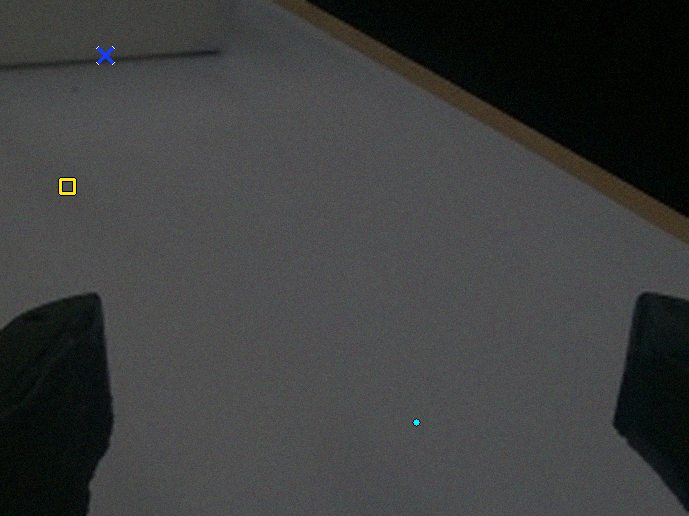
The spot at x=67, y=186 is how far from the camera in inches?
approx. 11.3 inches

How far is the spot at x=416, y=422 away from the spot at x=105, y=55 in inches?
approx. 11.9 inches

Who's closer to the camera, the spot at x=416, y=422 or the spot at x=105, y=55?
the spot at x=416, y=422

